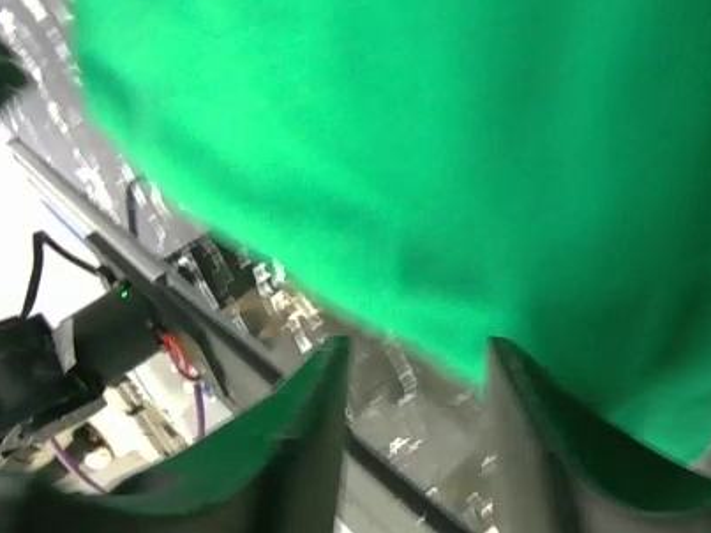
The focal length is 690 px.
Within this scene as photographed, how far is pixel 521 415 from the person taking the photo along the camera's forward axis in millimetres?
96

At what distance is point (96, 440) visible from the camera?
1.467 metres

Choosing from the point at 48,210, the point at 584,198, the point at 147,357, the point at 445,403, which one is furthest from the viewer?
the point at 48,210

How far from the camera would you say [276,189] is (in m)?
0.178

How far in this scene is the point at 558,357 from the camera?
0.131m

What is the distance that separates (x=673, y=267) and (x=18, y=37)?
0.444 meters

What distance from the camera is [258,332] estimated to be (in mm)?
387

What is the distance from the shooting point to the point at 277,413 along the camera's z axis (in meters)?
0.101

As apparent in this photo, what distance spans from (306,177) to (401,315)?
40 mm

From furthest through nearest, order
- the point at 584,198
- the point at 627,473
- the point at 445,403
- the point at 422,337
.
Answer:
1. the point at 445,403
2. the point at 422,337
3. the point at 584,198
4. the point at 627,473

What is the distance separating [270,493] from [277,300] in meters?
0.255

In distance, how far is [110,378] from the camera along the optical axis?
0.546 meters

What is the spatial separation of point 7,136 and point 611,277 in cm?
75.9

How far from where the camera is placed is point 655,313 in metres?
0.113

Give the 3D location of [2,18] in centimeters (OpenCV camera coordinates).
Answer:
(-21.6, -15.3, 44.4)

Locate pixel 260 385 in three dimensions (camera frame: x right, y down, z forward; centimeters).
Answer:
(-6.0, 7.7, 45.4)

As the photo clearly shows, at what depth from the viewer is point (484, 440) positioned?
234mm

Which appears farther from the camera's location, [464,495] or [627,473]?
[464,495]

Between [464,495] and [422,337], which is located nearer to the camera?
[422,337]

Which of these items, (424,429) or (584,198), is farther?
(424,429)

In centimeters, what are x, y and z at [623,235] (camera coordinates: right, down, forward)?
(4.3, -0.5, 10.7)

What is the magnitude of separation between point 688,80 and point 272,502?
0.252 feet

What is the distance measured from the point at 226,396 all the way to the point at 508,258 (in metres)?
0.445
